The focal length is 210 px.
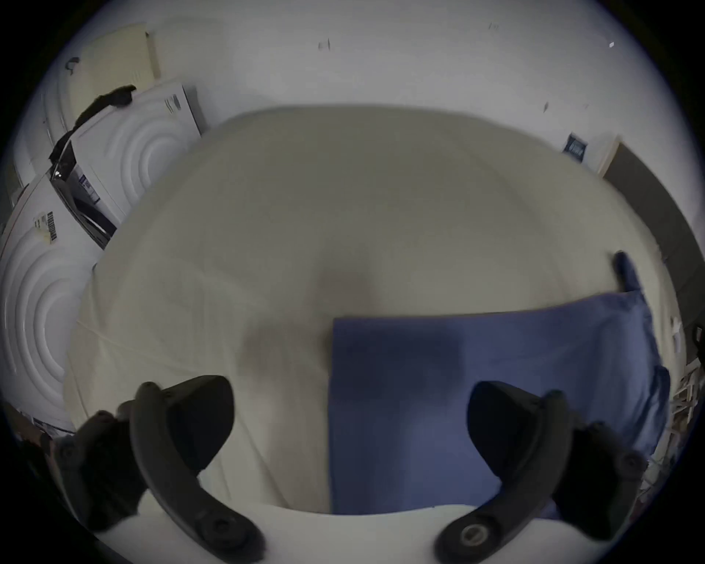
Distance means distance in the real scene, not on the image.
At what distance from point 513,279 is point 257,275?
23.8cm

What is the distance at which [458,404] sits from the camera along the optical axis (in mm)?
113

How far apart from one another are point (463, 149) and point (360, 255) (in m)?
0.334

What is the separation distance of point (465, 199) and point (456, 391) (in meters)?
0.217

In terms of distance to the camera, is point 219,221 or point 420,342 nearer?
point 420,342

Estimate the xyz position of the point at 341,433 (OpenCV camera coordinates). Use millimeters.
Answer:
(-7, 96, 110)

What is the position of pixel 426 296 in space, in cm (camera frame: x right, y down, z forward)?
(5.8, 1.1, 15.7)

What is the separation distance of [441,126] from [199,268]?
1.856 ft

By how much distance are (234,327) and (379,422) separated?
0.132 meters

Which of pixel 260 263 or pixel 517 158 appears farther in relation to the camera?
pixel 517 158

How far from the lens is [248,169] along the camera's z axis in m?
0.289

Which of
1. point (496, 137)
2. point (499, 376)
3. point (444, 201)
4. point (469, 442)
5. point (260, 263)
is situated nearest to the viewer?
point (469, 442)

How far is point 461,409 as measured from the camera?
111 mm

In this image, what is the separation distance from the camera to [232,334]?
149 mm

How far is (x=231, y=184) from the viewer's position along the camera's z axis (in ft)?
0.879

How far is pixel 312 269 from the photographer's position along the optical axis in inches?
6.95

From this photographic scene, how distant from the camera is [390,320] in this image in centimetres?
14.8

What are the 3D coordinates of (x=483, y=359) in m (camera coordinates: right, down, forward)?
(0.095, 0.056, 0.127)

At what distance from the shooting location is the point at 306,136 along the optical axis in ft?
1.151

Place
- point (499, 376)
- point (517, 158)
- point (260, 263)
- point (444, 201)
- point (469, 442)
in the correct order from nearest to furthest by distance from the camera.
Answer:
point (469, 442)
point (499, 376)
point (260, 263)
point (444, 201)
point (517, 158)

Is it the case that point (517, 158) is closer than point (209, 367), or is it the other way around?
point (209, 367)

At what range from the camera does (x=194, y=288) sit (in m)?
0.174
